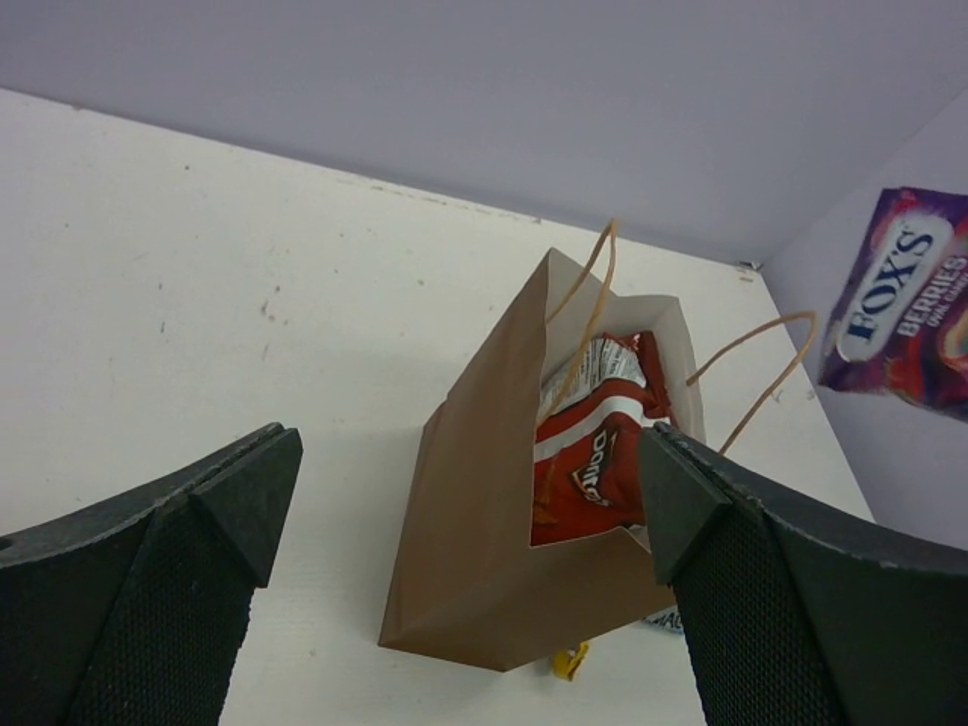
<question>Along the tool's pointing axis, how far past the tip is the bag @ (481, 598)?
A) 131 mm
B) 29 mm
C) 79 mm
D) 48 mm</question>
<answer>D</answer>
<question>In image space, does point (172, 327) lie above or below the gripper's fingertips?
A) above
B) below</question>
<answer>A</answer>
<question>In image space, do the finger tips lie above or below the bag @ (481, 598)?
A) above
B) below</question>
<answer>A</answer>
